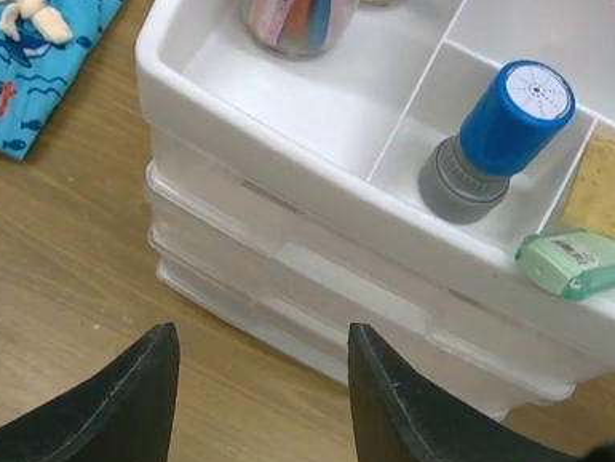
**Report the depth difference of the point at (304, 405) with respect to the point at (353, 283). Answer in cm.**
11.5

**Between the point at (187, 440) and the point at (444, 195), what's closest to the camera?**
point at (444, 195)

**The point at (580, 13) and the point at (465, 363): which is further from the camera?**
point at (465, 363)

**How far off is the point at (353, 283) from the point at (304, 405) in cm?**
14.9

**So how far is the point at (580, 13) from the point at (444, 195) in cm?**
9.4

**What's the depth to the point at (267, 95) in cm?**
26.4

